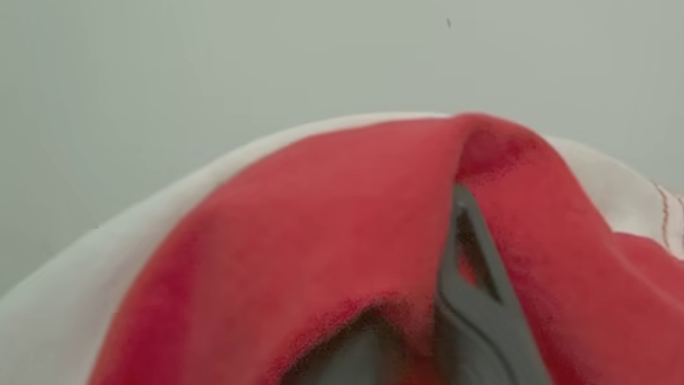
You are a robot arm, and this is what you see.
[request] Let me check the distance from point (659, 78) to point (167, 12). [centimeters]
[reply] About 45.1 cm
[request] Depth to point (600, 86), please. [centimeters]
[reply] About 55.8 cm
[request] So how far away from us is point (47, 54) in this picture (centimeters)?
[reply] About 63.5 cm
